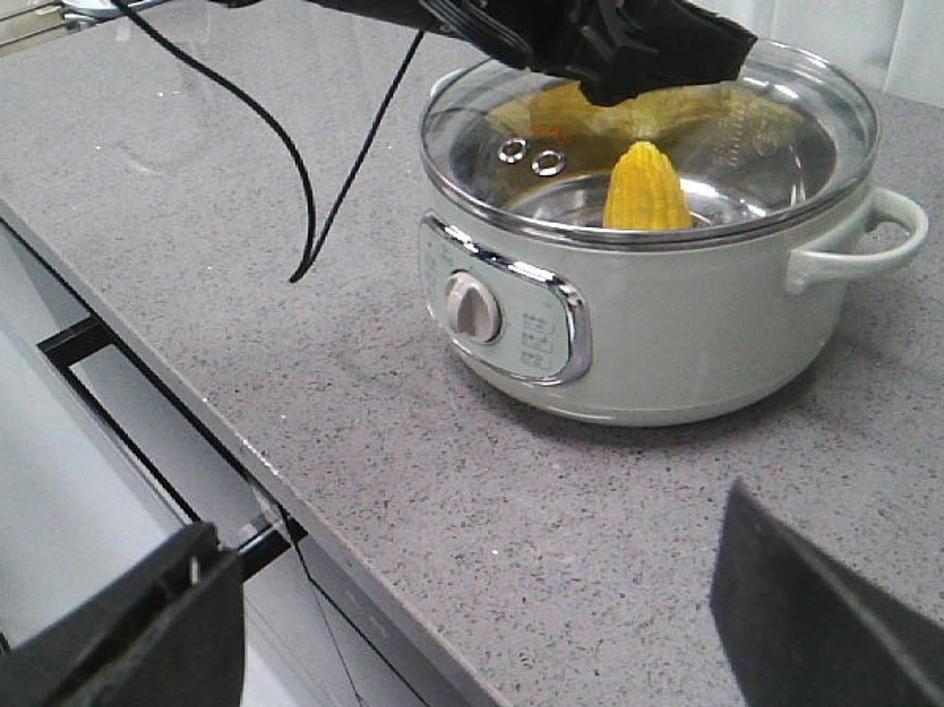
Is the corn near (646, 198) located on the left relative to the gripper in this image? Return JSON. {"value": false}
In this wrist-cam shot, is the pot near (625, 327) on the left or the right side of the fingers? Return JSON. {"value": "right"}
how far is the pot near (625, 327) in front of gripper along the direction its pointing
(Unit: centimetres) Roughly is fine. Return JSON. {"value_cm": 25}
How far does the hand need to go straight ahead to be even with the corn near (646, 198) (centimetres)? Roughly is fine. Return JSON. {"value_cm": 35}
